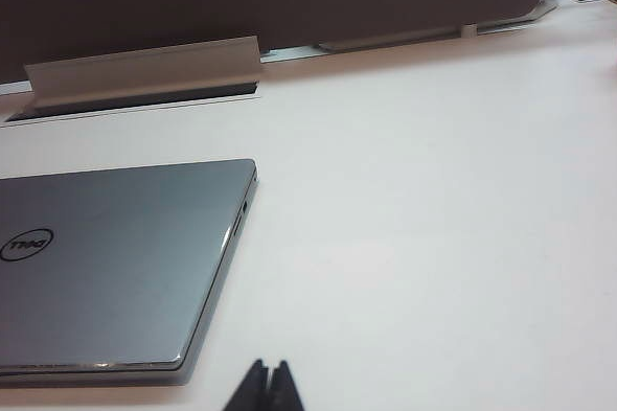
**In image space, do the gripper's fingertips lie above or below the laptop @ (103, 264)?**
below

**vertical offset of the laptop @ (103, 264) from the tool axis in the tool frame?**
down 14 cm

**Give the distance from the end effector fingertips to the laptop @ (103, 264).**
29 cm

